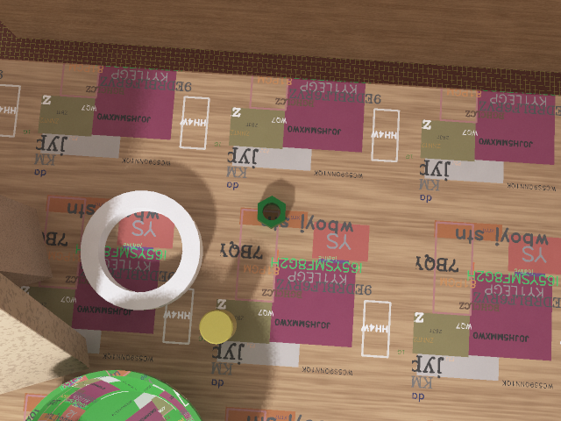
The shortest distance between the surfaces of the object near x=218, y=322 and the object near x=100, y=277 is 3.0 centimetres.
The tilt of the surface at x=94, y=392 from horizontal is 68 deg.
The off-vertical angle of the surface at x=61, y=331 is 0 deg.
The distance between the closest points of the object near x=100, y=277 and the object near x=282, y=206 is 5.5 centimetres.
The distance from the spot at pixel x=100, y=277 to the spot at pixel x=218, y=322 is 11.8 centimetres.
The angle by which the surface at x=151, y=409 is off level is 0 deg.
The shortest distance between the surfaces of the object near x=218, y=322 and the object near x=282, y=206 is 8.5 centimetres.
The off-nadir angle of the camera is 8 deg.
